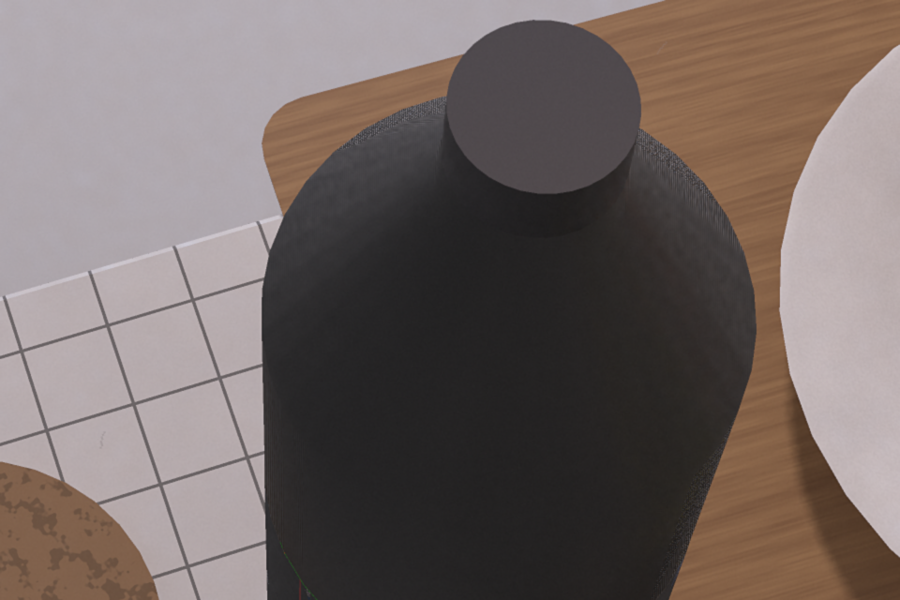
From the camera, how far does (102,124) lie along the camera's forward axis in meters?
1.53

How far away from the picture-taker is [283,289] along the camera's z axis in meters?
0.52

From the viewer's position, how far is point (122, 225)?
1.50 meters

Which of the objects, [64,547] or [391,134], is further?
[64,547]

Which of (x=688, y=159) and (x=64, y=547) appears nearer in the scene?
(x=64, y=547)

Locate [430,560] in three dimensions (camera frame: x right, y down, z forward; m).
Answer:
(-0.003, 0.046, 0.526)

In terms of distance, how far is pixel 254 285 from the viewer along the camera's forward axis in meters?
0.78

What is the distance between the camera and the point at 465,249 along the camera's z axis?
1.565ft

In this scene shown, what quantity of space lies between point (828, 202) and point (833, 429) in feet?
0.21

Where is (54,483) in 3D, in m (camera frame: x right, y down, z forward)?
(-0.100, 0.046, 0.755)

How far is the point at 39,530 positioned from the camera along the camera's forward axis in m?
0.75

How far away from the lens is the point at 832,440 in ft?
2.47

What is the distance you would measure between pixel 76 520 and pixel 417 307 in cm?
28.3

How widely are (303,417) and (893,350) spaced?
294 millimetres

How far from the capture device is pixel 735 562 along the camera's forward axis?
759 mm

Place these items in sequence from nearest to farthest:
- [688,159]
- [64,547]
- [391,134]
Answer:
1. [391,134]
2. [64,547]
3. [688,159]

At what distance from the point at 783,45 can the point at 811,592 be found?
15.7 cm

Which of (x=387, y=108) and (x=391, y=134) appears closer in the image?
(x=391, y=134)

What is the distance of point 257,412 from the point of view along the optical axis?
0.77 metres

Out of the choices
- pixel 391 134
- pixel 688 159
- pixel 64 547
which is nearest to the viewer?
pixel 391 134

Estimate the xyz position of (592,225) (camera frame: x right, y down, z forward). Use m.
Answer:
(0.022, -0.012, 0.469)

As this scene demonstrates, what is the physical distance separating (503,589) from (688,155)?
29.1 centimetres
